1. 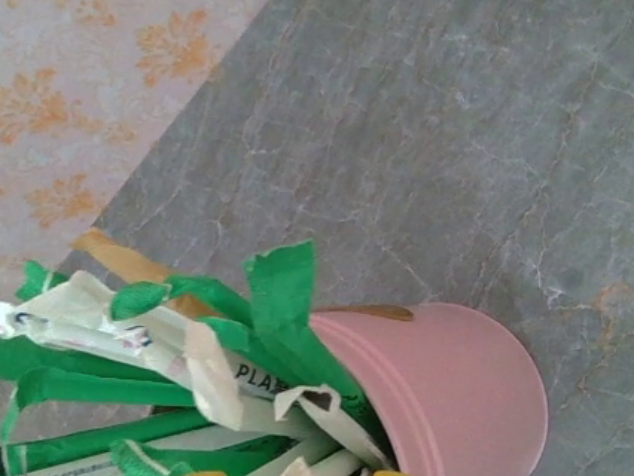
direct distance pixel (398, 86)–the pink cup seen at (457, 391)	18.8 cm
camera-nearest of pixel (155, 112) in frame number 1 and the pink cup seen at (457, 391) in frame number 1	The pink cup seen at (457, 391) in frame number 1
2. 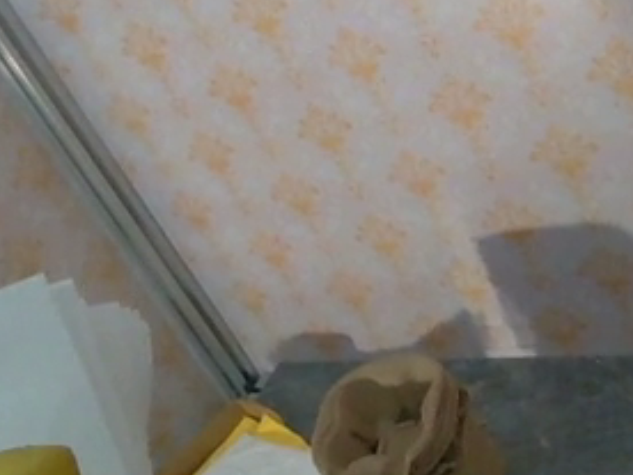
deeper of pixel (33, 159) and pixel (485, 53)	Pixel (33, 159)
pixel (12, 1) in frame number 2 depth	89.5 cm
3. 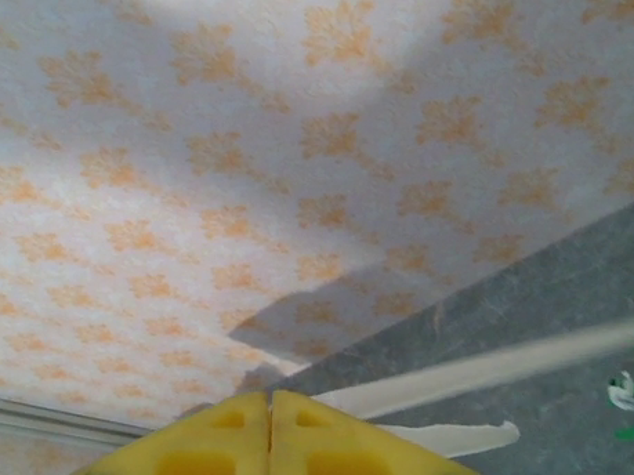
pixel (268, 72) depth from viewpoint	38.2 cm
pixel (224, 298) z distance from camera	62.8 cm
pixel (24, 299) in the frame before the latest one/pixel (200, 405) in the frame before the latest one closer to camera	Pixel (24, 299) in the frame before the latest one
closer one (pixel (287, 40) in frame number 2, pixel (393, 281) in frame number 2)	Pixel (287, 40) in frame number 2
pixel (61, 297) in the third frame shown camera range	59.7 cm
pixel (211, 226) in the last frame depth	51.8 cm
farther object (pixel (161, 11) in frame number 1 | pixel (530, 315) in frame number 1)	Pixel (161, 11) in frame number 1
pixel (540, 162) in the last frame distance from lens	48.4 cm
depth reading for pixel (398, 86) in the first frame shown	32.4 cm
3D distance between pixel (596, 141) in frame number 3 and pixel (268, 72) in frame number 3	28.6 cm
